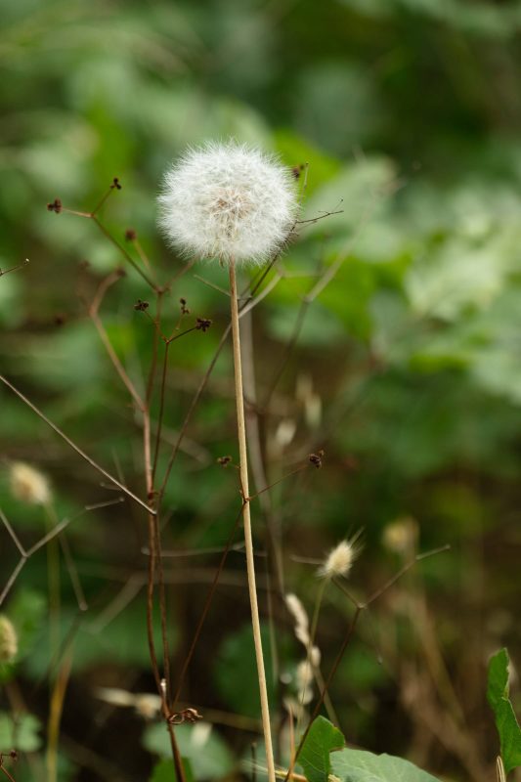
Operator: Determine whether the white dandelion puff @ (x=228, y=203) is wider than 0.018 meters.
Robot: yes
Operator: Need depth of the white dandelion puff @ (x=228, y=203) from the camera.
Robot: around 0.366 meters
